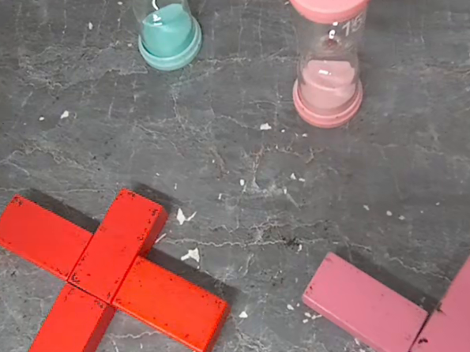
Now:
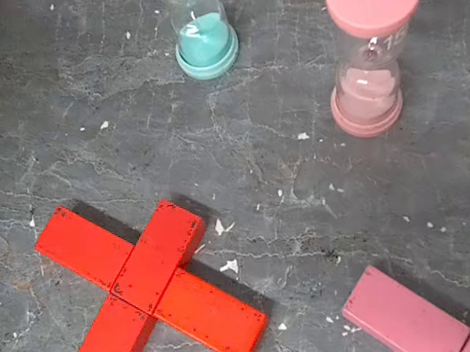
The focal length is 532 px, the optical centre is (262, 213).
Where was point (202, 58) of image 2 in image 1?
[165, 48]
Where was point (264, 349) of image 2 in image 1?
[224, 337]
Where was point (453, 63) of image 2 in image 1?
[412, 57]
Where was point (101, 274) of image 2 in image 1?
[58, 263]
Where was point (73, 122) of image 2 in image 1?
[32, 112]
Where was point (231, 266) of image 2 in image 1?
[192, 255]
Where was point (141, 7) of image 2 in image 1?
out of view
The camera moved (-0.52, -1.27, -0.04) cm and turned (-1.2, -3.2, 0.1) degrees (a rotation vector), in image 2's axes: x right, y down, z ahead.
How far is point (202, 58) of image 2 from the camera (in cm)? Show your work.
Same point in image 1: (165, 48)
Lens distortion: small, but non-square pixels can throw off triangulation
Estimated depth ≈ 35.3 cm
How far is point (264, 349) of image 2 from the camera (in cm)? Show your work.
Same point in image 1: (224, 337)
Lens distortion: small, but non-square pixels can throw off triangulation
Estimated depth ≈ 29.7 cm
